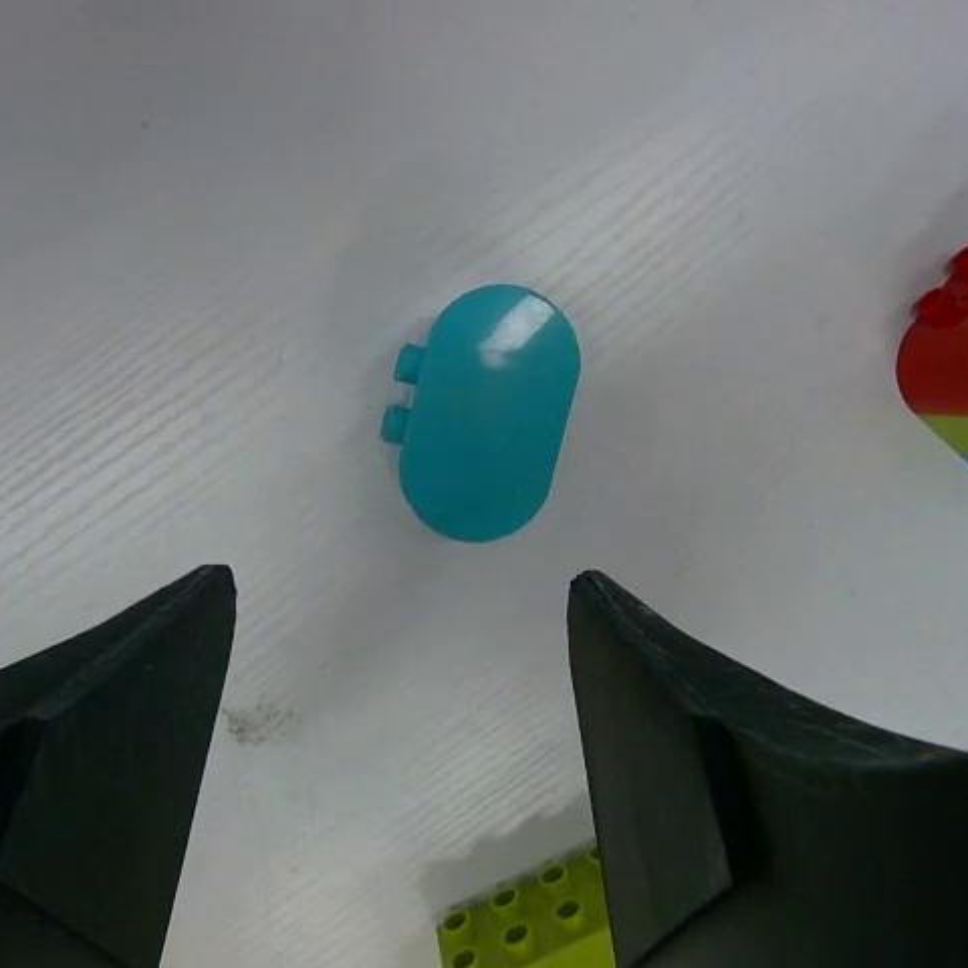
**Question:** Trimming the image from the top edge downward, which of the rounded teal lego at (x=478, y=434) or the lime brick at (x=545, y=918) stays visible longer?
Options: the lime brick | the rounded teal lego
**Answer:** the lime brick

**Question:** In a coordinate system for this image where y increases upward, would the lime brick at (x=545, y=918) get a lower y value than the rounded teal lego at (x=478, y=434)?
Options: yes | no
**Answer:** yes

